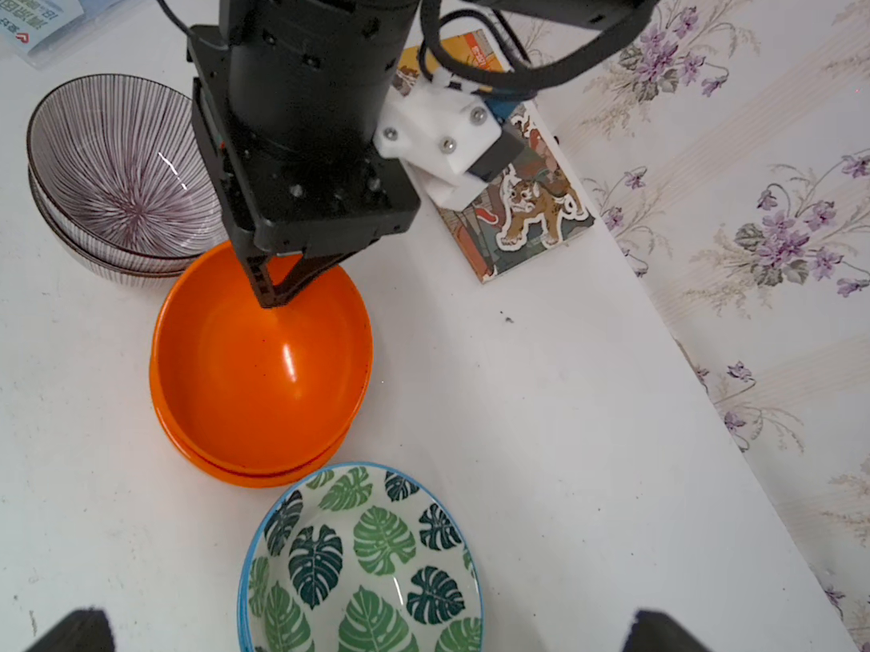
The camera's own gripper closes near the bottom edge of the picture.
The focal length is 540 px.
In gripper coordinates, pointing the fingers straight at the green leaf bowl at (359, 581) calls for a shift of 0.1 cm left and 16.2 cm down.
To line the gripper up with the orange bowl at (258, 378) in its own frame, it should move 5.9 cm left and 7.1 cm down.
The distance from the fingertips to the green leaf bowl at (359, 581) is 22.1 cm.
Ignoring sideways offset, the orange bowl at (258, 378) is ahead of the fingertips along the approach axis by 20.3 cm.
